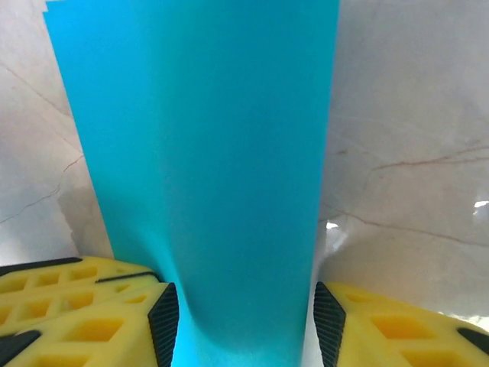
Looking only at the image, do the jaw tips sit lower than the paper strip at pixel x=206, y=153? Yes.
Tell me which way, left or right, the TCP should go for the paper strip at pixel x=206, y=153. From what I can see, left.
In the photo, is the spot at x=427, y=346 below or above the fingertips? The spot at x=427, y=346 appears below the fingertips in the photo.
